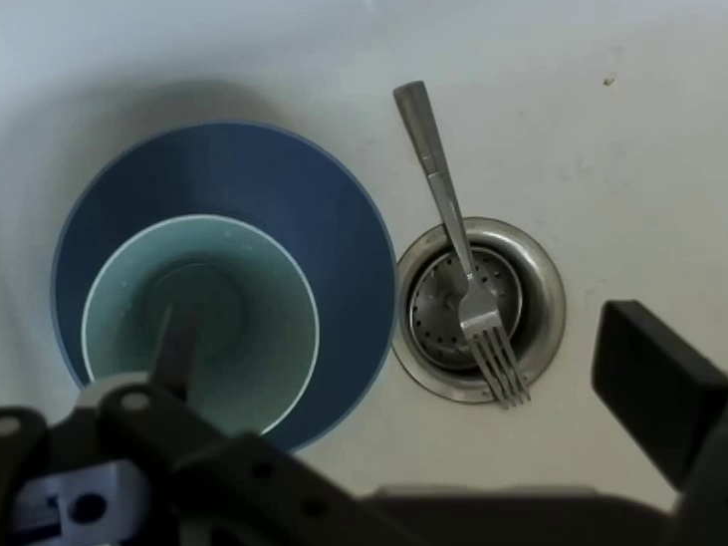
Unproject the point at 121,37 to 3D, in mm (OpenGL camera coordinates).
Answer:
(-131, 128, -379)

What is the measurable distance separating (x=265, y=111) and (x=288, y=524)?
0.36 meters

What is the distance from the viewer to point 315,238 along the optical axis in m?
0.37

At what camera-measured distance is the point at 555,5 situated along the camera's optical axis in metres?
0.46

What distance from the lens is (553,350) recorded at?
47.4cm

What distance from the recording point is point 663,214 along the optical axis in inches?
19.01

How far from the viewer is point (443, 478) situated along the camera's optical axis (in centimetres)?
46.1

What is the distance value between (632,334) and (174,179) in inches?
9.79

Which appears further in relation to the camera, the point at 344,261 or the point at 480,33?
the point at 480,33

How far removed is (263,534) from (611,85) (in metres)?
0.45

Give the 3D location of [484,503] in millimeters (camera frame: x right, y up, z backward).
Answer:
(15, -30, -99)

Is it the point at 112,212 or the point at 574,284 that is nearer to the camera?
the point at 112,212

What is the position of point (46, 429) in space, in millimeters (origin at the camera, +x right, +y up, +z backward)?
(-47, -23, -104)

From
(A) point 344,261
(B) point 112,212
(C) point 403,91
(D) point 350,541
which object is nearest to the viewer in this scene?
(D) point 350,541

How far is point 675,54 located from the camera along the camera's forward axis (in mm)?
479

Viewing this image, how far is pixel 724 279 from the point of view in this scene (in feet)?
1.61

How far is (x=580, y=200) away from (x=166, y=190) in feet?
0.85

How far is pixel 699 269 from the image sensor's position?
48.9 centimetres

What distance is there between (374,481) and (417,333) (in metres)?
0.09

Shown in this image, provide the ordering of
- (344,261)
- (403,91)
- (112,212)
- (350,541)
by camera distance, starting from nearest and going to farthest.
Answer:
(350,541) → (112,212) → (344,261) → (403,91)

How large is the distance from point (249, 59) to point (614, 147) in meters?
0.23

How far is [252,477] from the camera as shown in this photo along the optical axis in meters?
0.09

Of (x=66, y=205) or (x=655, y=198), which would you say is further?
(x=655, y=198)
